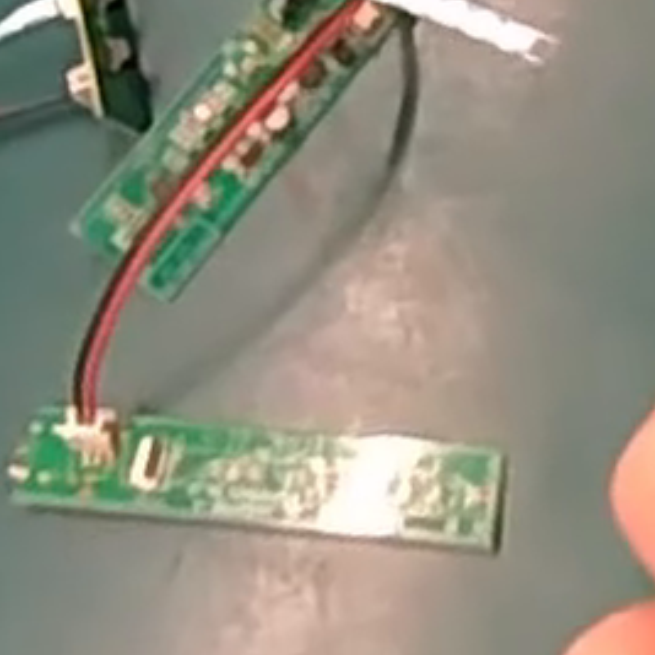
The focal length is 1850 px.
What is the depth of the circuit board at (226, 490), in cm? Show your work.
Endpoints: (12, 454), (502, 499)
Physical span: about 8.5 cm
Span in the image = sqrt((502 - 12)^2 + (499 - 454)^2) = 492 px
Distance from the camera = focal length * physical span / span in the image = 1850 * 8.5 / 492 = 32.0 cm
